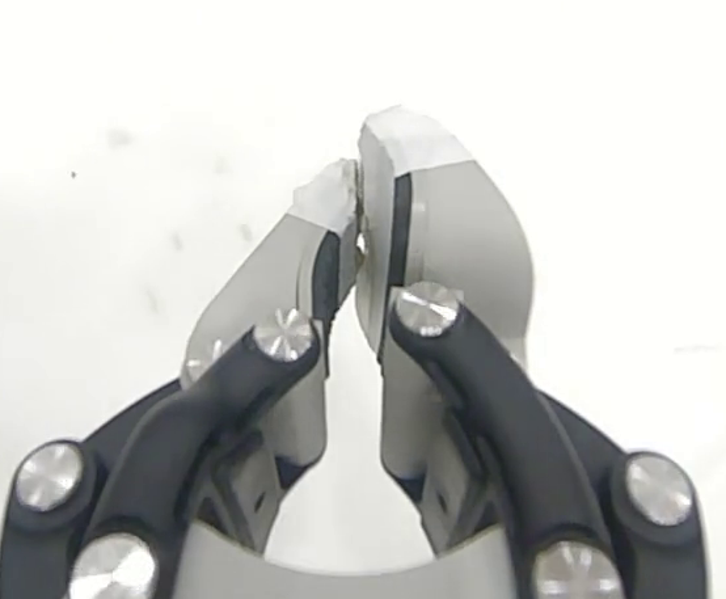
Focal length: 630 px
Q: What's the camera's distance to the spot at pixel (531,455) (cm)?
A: 7.6
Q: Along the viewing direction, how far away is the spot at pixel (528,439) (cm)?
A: 7.8
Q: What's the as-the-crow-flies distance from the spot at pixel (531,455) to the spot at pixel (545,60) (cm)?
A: 22.7
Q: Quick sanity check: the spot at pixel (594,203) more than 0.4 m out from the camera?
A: No
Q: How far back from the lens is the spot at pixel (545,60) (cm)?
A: 25.9
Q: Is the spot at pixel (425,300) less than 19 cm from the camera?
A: Yes
